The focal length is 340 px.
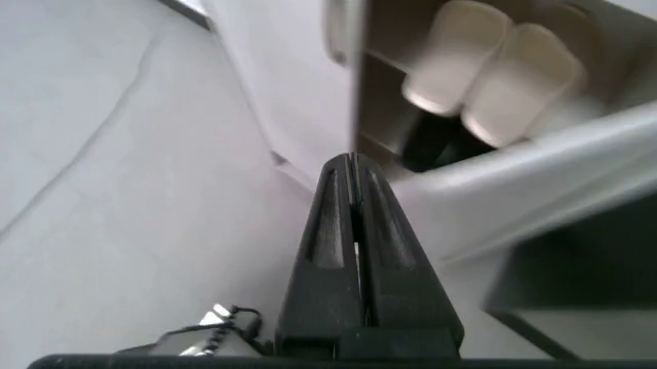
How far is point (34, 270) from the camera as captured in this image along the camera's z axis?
975mm

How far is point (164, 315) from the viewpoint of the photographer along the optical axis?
0.900 meters

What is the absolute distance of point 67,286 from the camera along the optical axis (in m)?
0.955

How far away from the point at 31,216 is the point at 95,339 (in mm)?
448

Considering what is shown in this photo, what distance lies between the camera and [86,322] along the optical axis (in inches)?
36.21

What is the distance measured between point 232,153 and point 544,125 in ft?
2.653

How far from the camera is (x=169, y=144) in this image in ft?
3.389

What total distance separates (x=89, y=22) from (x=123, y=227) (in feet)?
2.726

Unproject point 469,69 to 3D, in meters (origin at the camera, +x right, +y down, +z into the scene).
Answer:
(0.182, -0.143, 0.419)

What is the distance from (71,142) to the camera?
1090 millimetres

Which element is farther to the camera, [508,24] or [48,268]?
[48,268]

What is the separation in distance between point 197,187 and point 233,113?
10.01 inches

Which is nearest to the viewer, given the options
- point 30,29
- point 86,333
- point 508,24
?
point 508,24

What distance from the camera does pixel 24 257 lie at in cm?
98.7

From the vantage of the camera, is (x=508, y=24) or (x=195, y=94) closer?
(x=508, y=24)

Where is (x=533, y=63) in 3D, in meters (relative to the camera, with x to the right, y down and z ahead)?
(0.248, -0.143, 0.396)

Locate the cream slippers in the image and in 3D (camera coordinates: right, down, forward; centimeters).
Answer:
(493,62), at (20.9, -15.0, 41.4)

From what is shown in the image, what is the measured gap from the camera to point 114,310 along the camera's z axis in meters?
0.921
